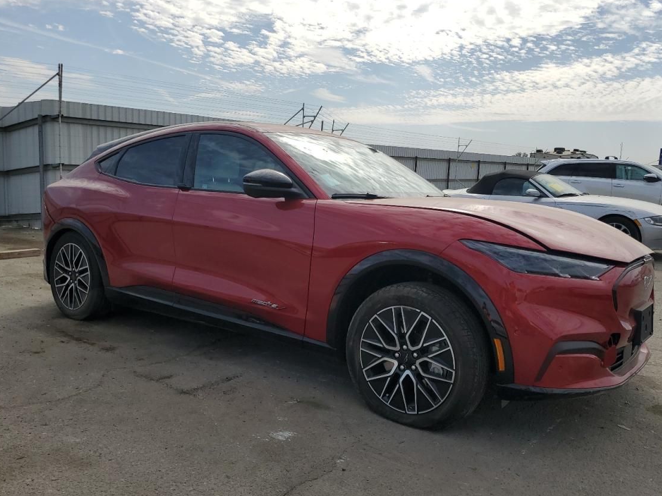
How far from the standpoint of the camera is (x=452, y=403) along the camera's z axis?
9.39 ft

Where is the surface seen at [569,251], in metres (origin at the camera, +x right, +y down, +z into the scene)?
(1.14, 0.02, 2.80)

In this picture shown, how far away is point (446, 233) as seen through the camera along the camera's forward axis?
9.69 feet

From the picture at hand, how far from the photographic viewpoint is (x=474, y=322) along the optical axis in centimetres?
285

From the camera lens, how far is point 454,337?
2.84m

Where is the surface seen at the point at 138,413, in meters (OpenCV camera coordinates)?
(-1.02, 0.88, 3.13)

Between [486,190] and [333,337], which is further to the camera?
[486,190]

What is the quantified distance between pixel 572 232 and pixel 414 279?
2.83 ft

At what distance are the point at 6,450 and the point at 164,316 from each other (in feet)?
7.57

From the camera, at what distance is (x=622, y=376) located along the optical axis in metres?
2.88

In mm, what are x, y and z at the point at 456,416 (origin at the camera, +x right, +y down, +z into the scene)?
(621, 832, 2889)

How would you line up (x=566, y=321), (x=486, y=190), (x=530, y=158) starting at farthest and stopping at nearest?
(x=530, y=158) > (x=486, y=190) > (x=566, y=321)

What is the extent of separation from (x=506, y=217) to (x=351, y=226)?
2.70 ft

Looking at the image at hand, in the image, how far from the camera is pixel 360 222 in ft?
10.6

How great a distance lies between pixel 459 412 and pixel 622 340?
2.84 feet

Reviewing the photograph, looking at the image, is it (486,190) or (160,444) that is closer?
(160,444)

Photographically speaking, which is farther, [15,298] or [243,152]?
[15,298]

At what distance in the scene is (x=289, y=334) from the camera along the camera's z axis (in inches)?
137

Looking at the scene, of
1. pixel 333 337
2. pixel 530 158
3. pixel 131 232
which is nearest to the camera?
pixel 333 337

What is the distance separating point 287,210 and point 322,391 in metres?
1.11

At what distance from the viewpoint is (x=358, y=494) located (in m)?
2.43

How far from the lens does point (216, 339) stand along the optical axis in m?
4.50

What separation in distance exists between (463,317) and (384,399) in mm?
651
